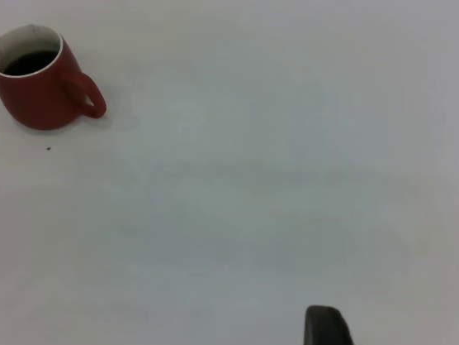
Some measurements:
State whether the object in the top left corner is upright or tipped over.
It is upright.
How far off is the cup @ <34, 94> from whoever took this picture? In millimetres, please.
472 millimeters
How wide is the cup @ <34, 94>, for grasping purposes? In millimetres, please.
82 millimeters
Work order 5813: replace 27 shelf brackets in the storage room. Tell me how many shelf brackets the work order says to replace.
The work order says to replace 27 shelf brackets.
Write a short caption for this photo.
Mug on a pale surface
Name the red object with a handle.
It is a mug.
